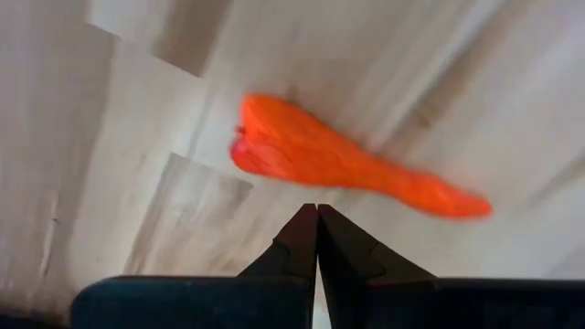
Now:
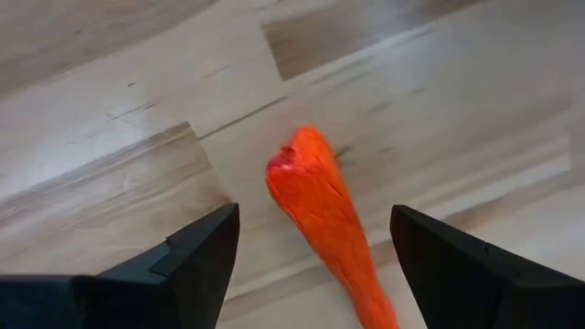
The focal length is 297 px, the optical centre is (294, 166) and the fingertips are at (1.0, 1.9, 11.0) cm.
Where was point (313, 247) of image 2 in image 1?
[316, 184]
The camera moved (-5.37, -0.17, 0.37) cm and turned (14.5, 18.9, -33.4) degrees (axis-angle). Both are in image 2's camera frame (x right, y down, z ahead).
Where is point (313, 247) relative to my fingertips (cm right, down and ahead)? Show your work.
Same point in image 1: (316, 184)
Lens distortion: small
Corrected for the turn = (316, 184) rotated by (-14.5, -18.9, 33.4) degrees = (182, 241)
Disparity in x = 182 - 313 = -131 px
Pixels from centre = 182 - 294 = -112 px
Depth = (focal length · move right - pixels from centre · move ahead) / disparity = (297 · (-5.37) - (-112) · 0.37) / (-131) = (-1594.89 - (-41.44)) / (-131) = -1553.45 / (-131) = 11.9 cm
Right of the camera = (x - centre x) · depth / focal length = (313 - 294) · 11.9 / 297 = 0.8 cm
Down from the camera = (y - centre y) · depth / focal length = (247 - 166) · 11.9 / 297 = 3.2 cm
From the fingertips = (right, down, depth) - fingertips = (0.8, 3.2, 11.9) - (1.0, 1.9, 11.0) = (-0.2, 1.3, 0.9) cm
Is that point where the fingertips would close? maybe
